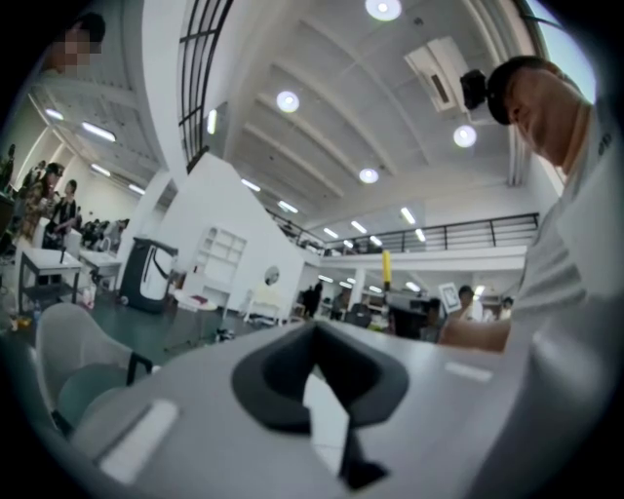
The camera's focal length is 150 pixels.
From where the camera stands, is pixel (265, 159) or pixel (330, 141) closer?
A. pixel (330, 141)
B. pixel (265, 159)
A. pixel (330, 141)
depth from camera for pixel (219, 226)
A. 607 cm
B. 301 cm
B. 301 cm
I'm checking: pixel (373, 300) further than 300 cm from the camera?
A. Yes
B. No
A. Yes
How far is pixel (330, 141) located from pixel (265, 159)?
A. 1142 cm
B. 295 cm
C. 150 cm
D. 581 cm
B. 295 cm
the camera and pixel (402, 170) more than 300 cm apart?
A. No
B. Yes
B. Yes
Determine the additional camera distance of pixel (326, 185) over pixel (349, 268).
A. 187 cm
B. 115 cm
B. 115 cm
